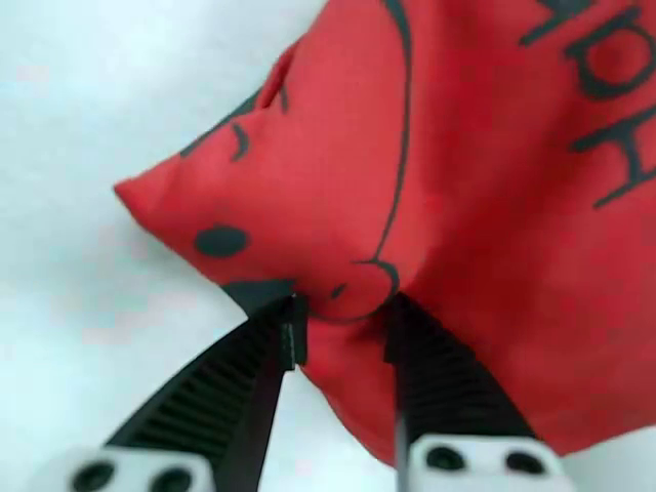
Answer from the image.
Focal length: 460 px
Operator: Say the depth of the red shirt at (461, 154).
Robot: 12 cm
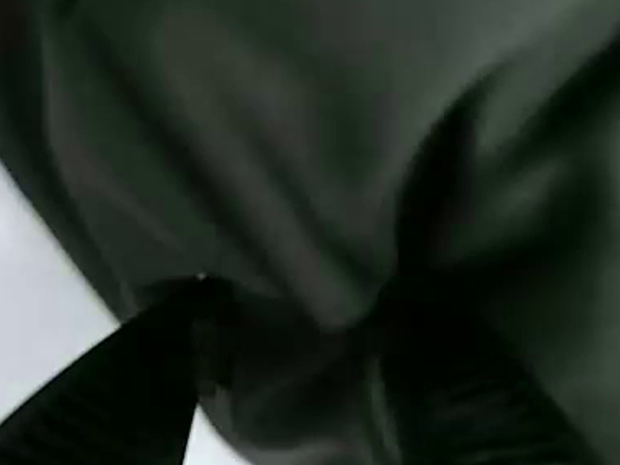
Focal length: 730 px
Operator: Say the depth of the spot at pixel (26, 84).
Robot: 13 cm
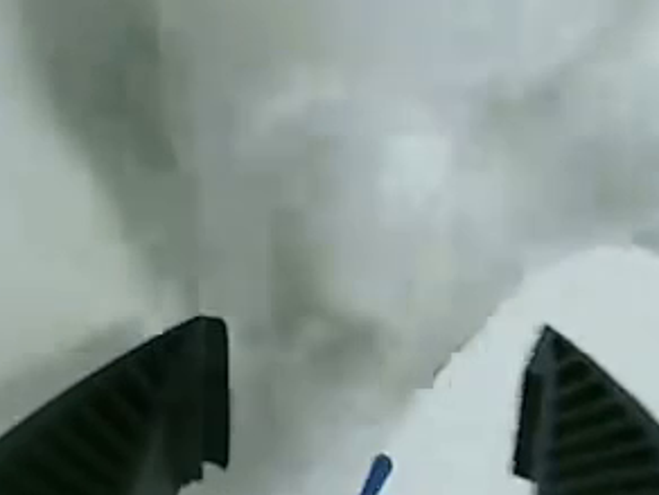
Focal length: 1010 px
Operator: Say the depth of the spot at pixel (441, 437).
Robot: 21 cm
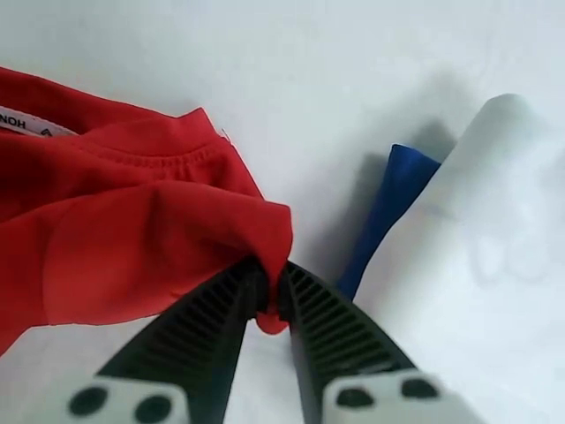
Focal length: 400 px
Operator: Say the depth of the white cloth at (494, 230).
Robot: 14 cm
